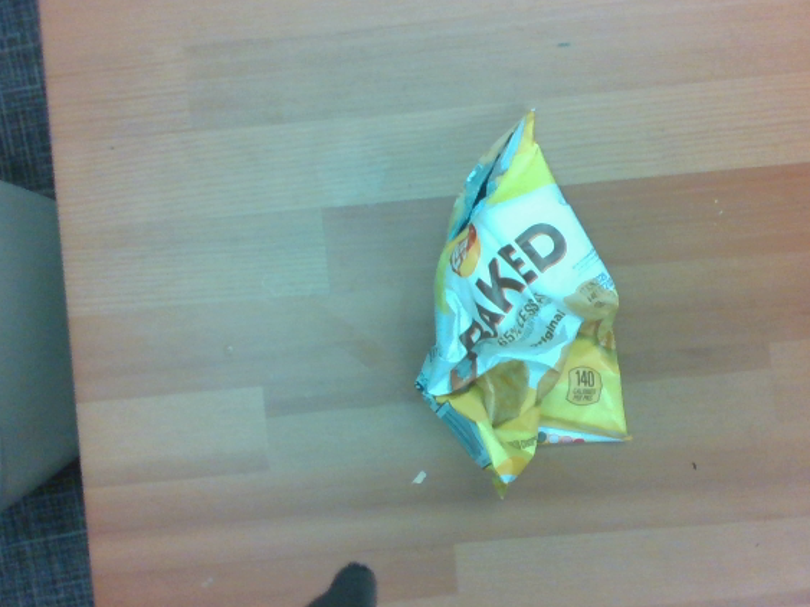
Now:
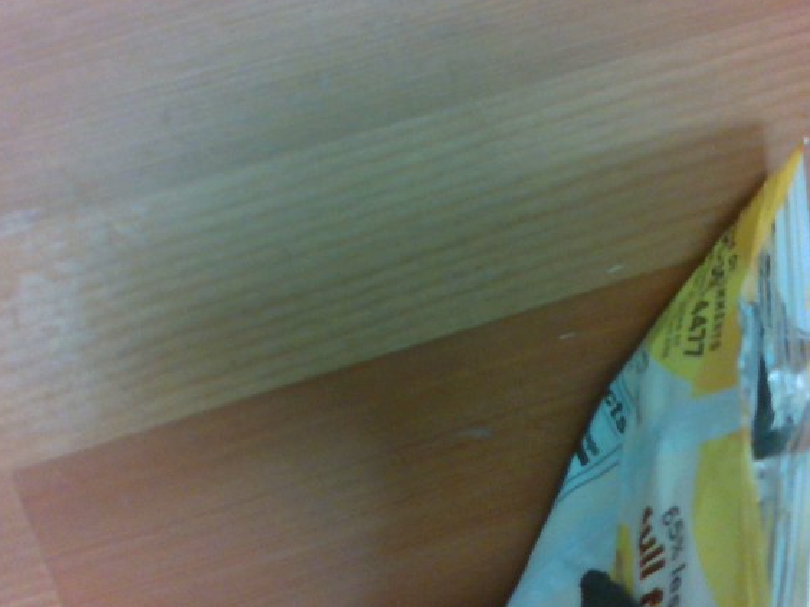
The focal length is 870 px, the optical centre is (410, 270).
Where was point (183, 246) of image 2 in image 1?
[391, 149]
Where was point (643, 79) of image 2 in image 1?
[572, 117]
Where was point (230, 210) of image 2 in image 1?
[410, 139]
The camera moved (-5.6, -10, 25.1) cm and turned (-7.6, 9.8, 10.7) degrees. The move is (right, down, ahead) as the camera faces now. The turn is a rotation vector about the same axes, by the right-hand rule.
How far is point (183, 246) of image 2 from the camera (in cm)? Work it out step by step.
Same point in image 1: (391, 149)
Lens distortion: small
With the camera's turn undone = (391, 149) rotated by (7.6, -9.8, -10.7) degrees = (203, 45)
Shift in y = 45 - 246 = -201 px
Pixels from centre = 45 - 270 = -225 px
Depth = (focal length × move down - pixels from centre × move ahead) / shift = (870 × (-10) - (-225) × 25.1) / (-201) = (-8700 - (-5647.5)) / (-201) = -3052.5 / (-201) = 15.2 cm
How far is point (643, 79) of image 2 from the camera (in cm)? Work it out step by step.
Same point in image 1: (572, 117)
Lens distortion: small
With the camera's turn undone = (572, 117) rotated by (7.6, -9.8, -10.7) degrees = (382, -16)
Shift in x = 382 - 643 = -261 px
Pixels from centre = 382 - 410 = -28 px
Depth = (focal length × move right - pixels from centre × move ahead) / shift = (870 × (-5.6) - (-28) × 25.1) / (-261) = (-4872 - (-702.8)) / (-261) = -4169.2 / (-261) = 16.0 cm
